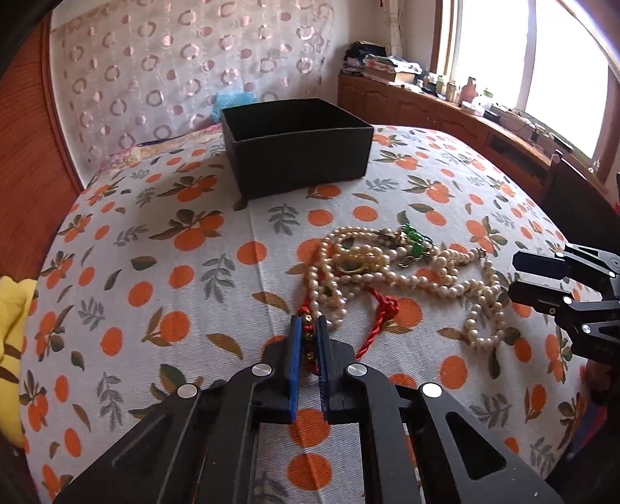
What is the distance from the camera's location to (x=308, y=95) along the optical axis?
6.020 ft

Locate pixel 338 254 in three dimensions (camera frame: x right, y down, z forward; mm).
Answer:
(19, 1, 160)

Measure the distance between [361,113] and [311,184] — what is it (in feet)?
6.518

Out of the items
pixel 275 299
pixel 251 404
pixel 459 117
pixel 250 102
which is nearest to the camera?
pixel 251 404

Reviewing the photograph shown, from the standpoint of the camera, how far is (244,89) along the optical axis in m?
1.640

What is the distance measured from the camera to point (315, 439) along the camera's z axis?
0.089 m

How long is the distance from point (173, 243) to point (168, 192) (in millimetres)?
86

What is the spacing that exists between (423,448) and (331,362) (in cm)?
4.7

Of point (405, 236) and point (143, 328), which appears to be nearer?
point (143, 328)

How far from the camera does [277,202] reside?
20.3cm

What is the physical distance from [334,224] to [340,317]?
80mm

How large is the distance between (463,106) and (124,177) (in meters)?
1.551

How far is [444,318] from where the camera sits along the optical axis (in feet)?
0.440

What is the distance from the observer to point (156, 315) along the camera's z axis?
127 millimetres

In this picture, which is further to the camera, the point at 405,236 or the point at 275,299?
the point at 405,236

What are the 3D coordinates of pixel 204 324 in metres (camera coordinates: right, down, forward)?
(-0.062, 0.042, 0.127)

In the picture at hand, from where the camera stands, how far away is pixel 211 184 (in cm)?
22.3

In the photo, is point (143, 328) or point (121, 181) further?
point (121, 181)

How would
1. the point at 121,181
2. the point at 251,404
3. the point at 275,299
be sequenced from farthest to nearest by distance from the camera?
1. the point at 121,181
2. the point at 275,299
3. the point at 251,404

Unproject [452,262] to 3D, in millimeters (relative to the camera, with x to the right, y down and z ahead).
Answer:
(106, 7, 157)

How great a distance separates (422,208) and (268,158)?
14.7 centimetres

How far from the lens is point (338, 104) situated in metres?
2.020

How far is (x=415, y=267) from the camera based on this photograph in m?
0.161
